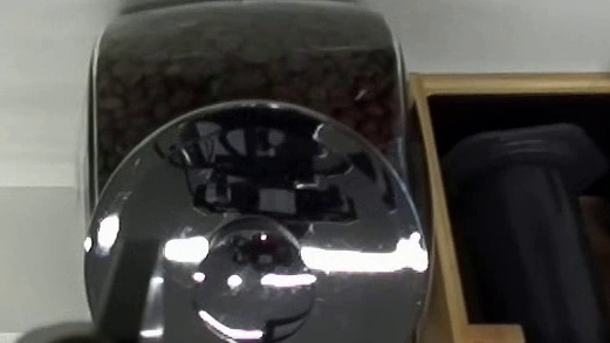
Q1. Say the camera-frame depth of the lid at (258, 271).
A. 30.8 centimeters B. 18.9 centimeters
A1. A

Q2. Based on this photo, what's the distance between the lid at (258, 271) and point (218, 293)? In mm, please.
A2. 16 millimeters

